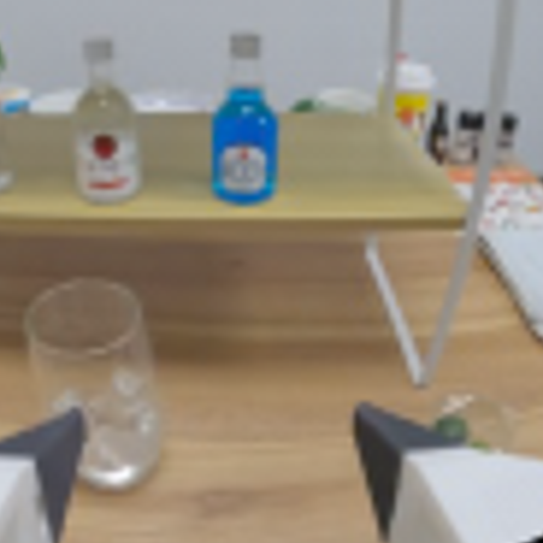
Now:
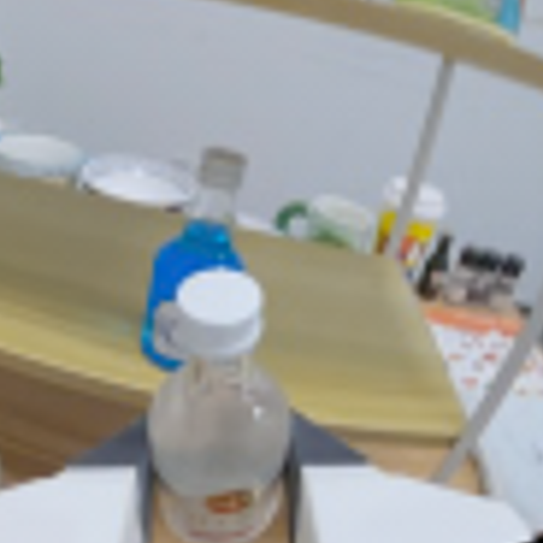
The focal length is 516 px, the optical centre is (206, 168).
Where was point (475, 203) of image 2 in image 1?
[473, 85]
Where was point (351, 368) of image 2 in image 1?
[371, 185]
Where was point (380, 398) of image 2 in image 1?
[397, 199]
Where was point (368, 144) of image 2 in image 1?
[360, 48]
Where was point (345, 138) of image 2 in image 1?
[336, 46]
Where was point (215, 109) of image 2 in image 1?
[208, 44]
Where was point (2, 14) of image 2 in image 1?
out of view
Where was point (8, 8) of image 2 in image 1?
out of view
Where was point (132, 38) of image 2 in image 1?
out of view
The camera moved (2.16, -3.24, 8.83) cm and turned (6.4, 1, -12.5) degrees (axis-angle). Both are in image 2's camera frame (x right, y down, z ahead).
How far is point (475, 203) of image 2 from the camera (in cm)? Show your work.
Match in image 1: (473, 85)
Lens distortion: too large to triangulate
Depth ≈ 204.7 cm
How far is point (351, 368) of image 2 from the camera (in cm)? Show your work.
Match in image 1: (371, 185)
Lens distortion: too large to triangulate
Depth ≈ 24.6 cm
